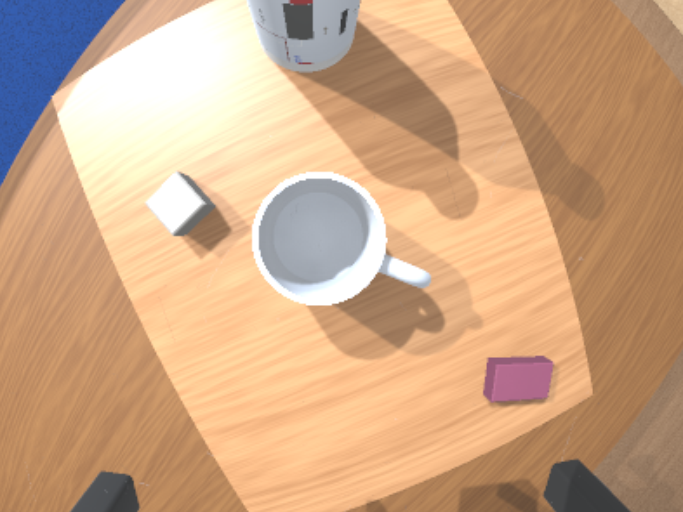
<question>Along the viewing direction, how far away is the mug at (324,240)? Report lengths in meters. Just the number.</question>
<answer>0.277</answer>
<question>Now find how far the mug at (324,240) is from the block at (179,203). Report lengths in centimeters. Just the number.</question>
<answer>9.7</answer>
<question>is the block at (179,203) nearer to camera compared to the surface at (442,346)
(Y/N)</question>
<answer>Y</answer>
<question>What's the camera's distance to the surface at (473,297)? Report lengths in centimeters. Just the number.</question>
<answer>29.0</answer>
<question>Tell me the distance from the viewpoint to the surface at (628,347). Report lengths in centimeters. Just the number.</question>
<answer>30.5</answer>
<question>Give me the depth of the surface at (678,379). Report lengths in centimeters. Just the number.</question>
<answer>128.5</answer>
